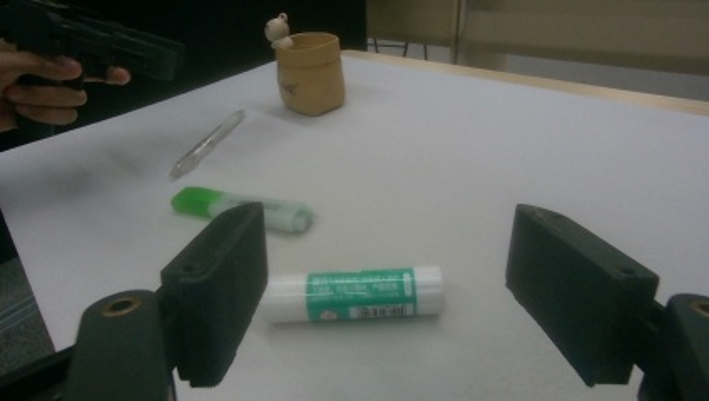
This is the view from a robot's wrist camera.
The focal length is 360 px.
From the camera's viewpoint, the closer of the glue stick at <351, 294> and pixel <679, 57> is the glue stick at <351, 294>.
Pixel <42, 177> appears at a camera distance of 36.5 centimeters.
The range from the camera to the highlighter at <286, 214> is 26.2 centimeters.
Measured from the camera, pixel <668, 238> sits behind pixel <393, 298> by 4.4 centimeters.
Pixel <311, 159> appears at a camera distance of 35.0 centimeters.
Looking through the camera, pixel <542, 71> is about 151.5 centimeters away.
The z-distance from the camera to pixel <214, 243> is 8.0 centimeters.
